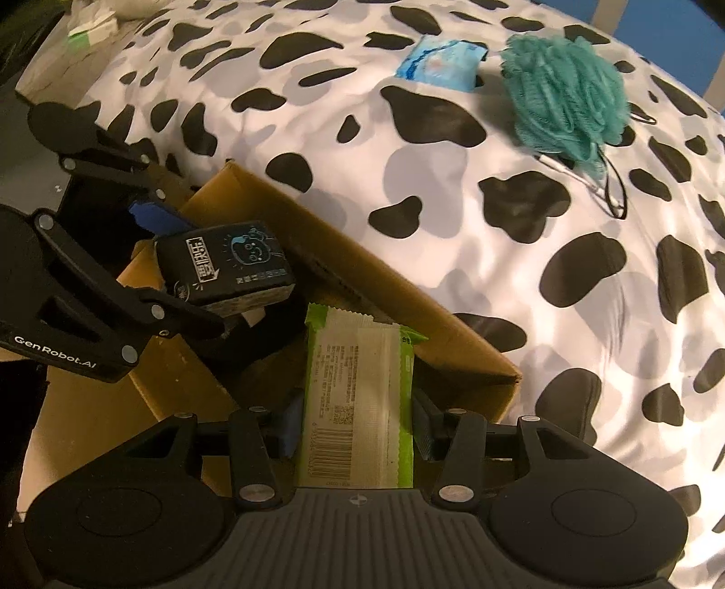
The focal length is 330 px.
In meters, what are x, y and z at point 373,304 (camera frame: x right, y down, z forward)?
(0.011, -0.008, 0.240)

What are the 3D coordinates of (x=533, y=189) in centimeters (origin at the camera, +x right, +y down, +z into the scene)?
(13.3, -9.6, 22.1)

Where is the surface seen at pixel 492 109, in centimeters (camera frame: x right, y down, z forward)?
(12.6, -19.2, 25.7)

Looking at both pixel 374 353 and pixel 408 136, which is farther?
pixel 408 136

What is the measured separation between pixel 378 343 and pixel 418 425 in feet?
0.142

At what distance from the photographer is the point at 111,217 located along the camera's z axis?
14.5 cm

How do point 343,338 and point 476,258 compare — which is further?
point 476,258

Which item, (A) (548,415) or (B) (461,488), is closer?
(B) (461,488)

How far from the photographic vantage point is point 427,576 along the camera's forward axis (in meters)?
0.038

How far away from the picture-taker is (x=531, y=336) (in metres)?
0.213

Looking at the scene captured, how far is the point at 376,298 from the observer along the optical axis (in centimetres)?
23.0

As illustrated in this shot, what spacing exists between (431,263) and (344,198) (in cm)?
8.4

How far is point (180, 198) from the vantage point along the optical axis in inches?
14.84

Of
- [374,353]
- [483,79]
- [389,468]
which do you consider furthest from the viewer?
[483,79]

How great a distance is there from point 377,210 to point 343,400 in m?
0.161

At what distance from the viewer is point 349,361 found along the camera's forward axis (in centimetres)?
14.1

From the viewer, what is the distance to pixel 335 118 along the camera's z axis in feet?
0.852

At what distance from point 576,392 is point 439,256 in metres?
0.141

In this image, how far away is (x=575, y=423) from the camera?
0.675ft

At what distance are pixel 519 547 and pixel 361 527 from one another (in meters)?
0.027

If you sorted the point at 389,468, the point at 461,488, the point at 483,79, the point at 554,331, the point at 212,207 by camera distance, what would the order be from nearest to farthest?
the point at 461,488 < the point at 389,468 < the point at 554,331 < the point at 212,207 < the point at 483,79

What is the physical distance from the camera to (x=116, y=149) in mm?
132
